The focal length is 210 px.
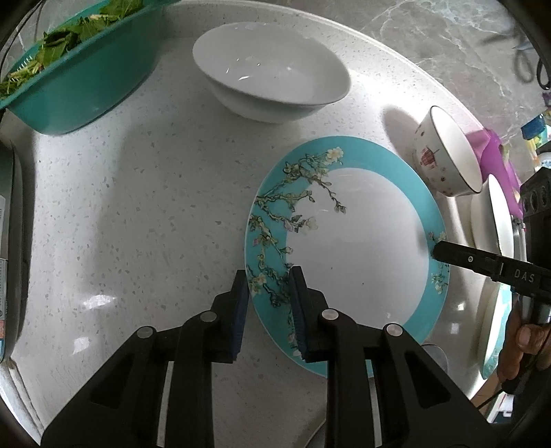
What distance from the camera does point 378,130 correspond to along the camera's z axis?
21.4 centimetres

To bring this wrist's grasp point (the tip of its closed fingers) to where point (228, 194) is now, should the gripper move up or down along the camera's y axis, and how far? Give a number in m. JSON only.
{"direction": "up", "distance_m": 0.058}

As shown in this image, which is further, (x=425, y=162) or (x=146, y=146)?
(x=425, y=162)

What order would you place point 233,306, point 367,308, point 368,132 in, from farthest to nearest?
point 368,132, point 367,308, point 233,306

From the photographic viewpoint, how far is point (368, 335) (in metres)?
0.069

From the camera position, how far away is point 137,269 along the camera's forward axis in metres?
0.122

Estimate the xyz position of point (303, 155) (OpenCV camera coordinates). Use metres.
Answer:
(0.027, -0.058, 0.167)

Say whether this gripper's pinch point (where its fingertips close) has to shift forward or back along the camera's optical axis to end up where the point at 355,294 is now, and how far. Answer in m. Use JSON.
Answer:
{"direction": "forward", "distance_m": 0.028}

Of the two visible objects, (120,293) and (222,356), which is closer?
(222,356)

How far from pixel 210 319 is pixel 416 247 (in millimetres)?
214

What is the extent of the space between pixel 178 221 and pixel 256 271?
6.3 cm

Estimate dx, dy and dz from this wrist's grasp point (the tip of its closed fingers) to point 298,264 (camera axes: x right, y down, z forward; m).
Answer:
(0.020, -0.008, 0.018)

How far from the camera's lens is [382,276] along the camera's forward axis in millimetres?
175

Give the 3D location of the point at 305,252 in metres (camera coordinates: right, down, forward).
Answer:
(0.026, 0.019, 0.155)

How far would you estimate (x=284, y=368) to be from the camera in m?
0.132

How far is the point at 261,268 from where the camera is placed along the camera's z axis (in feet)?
0.458

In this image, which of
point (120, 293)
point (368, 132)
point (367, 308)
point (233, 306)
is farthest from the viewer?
point (368, 132)

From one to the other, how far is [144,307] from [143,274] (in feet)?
0.075

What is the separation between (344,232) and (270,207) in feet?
0.224

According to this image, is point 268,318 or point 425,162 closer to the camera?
point 268,318

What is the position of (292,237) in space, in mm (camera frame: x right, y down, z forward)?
(16, 8, 155)

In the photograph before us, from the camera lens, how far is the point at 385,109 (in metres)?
0.234

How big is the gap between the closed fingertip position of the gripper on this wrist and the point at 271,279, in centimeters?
0.8

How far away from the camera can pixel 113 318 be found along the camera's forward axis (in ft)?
0.354

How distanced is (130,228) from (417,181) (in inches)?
10.63

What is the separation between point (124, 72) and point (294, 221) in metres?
0.202

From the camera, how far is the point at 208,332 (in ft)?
0.233
